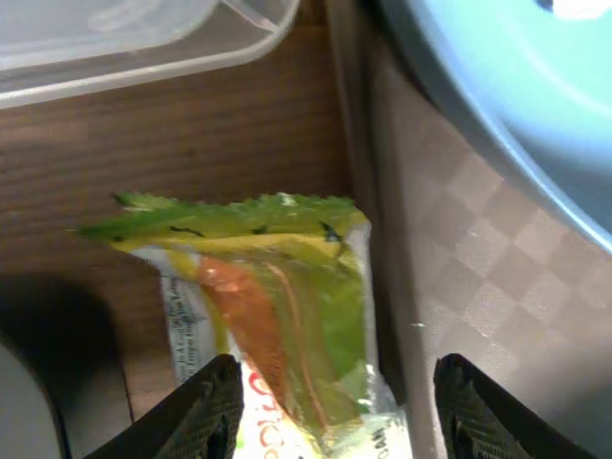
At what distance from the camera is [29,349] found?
0.103m

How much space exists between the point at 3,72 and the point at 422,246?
0.106 metres

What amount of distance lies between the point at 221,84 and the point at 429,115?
5.3 cm

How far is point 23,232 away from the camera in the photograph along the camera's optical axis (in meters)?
0.101

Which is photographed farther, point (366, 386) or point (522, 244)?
point (522, 244)

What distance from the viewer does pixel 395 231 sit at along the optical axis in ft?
0.354

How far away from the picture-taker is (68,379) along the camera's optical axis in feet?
0.344

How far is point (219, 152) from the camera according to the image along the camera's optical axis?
0.337 ft

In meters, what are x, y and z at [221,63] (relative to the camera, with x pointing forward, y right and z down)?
(0.100, -0.020, -0.039)

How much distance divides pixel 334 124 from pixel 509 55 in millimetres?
47

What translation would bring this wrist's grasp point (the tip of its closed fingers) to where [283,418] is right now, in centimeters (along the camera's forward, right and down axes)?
(0.5, -1.1, 1.2)

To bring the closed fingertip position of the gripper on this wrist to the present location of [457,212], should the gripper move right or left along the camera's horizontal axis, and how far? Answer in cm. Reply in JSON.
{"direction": "right", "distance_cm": 3.5}

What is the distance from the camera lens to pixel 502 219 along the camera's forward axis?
0.110 m

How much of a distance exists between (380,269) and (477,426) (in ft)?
0.155

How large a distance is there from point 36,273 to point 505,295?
12.1 centimetres

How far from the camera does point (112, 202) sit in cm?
10.2

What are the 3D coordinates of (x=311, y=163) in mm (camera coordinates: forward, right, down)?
(105, 2, -17)

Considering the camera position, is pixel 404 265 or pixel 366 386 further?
pixel 404 265

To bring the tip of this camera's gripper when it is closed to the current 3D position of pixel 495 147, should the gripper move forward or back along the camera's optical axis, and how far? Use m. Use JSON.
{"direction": "back", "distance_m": 0.033}

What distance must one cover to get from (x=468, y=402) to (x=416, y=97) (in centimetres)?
7.2

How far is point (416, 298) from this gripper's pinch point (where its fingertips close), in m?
0.032

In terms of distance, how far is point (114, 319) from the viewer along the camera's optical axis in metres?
0.105

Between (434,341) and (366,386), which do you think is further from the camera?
(434,341)

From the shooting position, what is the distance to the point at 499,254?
11.1cm

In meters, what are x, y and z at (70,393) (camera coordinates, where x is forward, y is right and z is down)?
(0.105, -0.057, 0.040)
